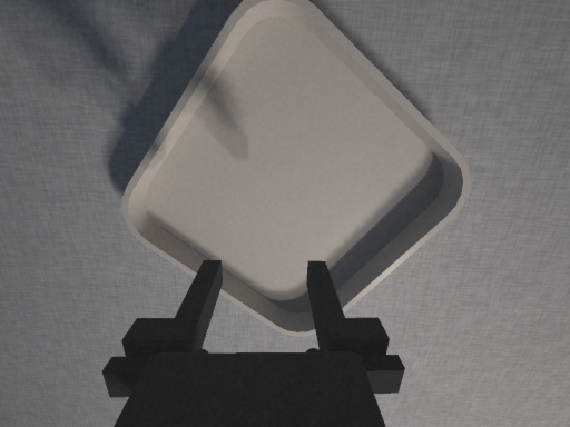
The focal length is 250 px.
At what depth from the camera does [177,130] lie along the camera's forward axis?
176mm

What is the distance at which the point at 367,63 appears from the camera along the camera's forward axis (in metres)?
0.148

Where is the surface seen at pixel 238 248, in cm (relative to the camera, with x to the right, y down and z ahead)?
(-4.0, 3.0, 21.9)

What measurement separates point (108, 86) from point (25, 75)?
0.192ft

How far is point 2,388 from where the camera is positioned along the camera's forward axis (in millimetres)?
294

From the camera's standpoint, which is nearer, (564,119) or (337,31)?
(337,31)

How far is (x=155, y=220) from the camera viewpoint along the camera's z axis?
0.212 meters

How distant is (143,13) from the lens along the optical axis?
0.165 meters

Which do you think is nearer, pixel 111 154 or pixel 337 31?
pixel 337 31

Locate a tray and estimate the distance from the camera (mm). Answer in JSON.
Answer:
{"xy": [292, 167], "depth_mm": 193}

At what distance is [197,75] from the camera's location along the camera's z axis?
0.152 m

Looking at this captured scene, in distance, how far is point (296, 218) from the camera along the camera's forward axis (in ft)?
0.682

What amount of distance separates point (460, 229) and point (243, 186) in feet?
0.596

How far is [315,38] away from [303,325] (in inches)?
8.72

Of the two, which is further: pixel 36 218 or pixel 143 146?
pixel 36 218

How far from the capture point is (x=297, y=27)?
0.162 m

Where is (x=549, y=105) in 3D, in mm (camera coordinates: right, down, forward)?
(184, -75, 177)

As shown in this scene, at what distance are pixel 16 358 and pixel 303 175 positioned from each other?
36.8 cm
